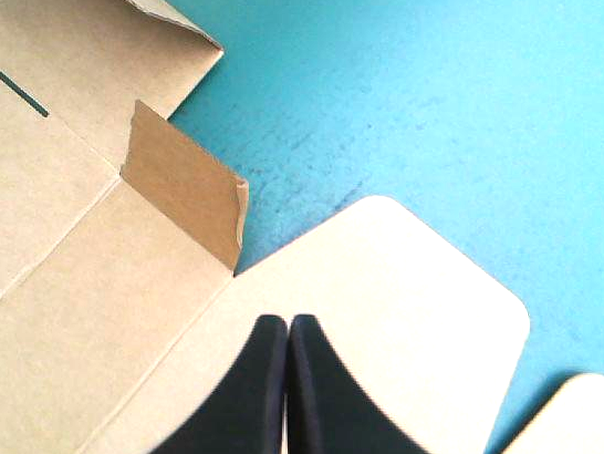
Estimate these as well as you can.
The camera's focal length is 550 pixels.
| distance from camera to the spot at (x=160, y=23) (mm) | 353 |
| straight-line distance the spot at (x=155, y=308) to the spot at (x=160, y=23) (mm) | 184 |
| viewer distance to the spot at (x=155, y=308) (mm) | 328 |
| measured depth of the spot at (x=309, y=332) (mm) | 109 |
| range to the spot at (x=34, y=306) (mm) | 325 |
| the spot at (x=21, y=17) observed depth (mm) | 350 |
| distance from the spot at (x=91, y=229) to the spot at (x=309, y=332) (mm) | 260 |
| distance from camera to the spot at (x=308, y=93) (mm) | 351 |
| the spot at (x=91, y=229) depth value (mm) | 333 |
